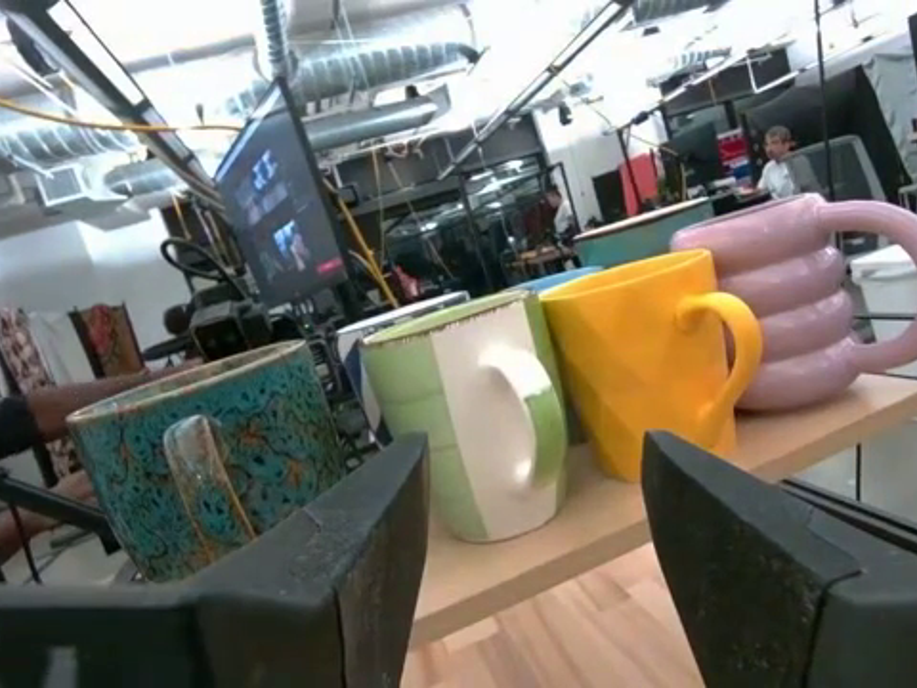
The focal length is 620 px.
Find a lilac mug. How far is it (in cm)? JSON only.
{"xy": [780, 266], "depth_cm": 30.8}
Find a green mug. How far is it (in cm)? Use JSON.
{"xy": [461, 365], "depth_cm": 25.6}
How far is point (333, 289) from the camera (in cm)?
110.6
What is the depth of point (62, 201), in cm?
402.8
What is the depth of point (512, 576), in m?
0.252
